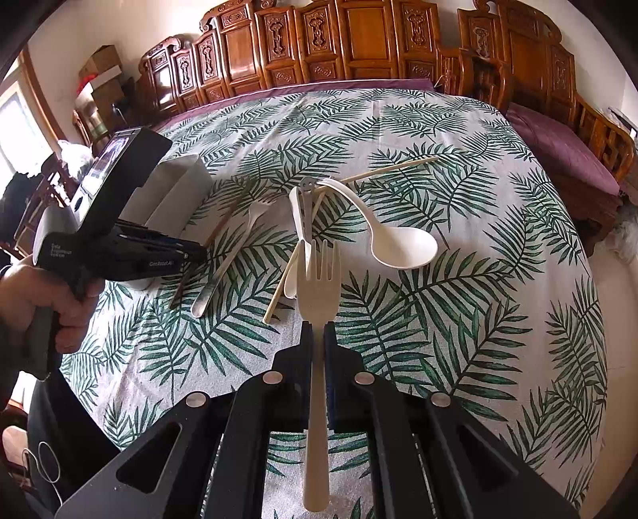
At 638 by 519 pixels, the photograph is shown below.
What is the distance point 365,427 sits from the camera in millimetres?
66

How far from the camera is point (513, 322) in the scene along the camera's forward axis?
15.7cm

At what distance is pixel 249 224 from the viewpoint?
27.0cm

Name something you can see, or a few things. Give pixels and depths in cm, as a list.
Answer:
- table [499,359]: 14.5 cm
- cream fork [319,280]: 14.4 cm

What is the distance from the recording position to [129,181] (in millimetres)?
117

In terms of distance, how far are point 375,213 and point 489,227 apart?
0.13 meters

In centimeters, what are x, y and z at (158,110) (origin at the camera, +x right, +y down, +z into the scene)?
(-122.4, -122.0, 129.4)

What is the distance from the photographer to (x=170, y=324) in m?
0.21

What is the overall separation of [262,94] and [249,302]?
1209 millimetres

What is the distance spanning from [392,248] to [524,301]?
139 mm

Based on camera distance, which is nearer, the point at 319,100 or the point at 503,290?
the point at 503,290

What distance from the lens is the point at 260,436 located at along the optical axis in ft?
0.18

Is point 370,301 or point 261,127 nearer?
point 370,301

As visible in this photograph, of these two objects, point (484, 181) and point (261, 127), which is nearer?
point (484, 181)

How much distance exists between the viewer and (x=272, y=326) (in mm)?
198

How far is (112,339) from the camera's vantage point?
217 mm

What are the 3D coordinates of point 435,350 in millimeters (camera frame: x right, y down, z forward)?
(89, 61, 163)

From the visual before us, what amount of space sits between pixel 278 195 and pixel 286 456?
275 mm
